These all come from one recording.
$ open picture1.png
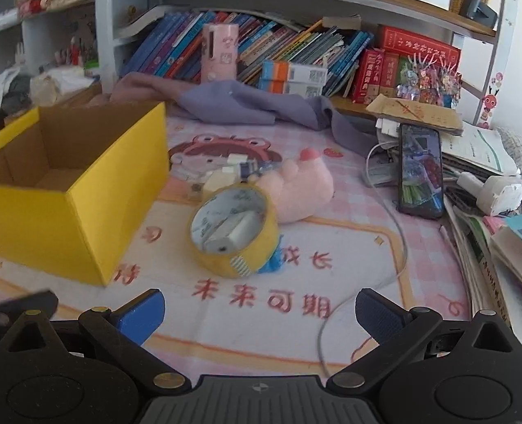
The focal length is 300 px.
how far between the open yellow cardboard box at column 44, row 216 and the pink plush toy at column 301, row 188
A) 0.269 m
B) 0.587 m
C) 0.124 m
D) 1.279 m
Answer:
A
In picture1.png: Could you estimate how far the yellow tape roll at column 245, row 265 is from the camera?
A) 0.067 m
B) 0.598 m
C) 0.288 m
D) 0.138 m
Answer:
C
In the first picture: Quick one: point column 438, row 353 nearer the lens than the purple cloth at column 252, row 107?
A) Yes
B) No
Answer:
A
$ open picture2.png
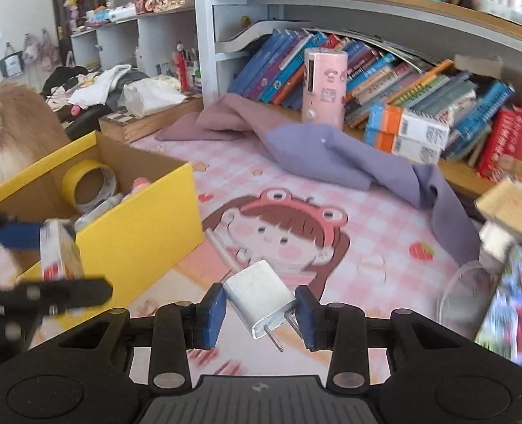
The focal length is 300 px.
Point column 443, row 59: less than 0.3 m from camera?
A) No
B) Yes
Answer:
A
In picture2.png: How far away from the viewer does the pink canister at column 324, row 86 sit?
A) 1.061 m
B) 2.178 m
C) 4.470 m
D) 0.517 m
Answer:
D
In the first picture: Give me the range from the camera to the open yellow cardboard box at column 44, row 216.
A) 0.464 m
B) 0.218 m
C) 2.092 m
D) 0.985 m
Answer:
B
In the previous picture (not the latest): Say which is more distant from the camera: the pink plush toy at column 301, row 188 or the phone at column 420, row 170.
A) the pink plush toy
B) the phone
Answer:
B
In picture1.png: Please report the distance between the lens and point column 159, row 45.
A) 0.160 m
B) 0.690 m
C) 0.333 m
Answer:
B
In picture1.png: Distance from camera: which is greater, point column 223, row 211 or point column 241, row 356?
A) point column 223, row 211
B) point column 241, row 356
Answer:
A
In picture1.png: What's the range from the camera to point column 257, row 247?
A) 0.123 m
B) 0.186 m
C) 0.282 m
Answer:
C
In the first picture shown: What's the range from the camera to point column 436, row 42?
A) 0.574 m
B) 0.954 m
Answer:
A
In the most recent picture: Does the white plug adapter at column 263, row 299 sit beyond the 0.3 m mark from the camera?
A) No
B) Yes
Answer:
A
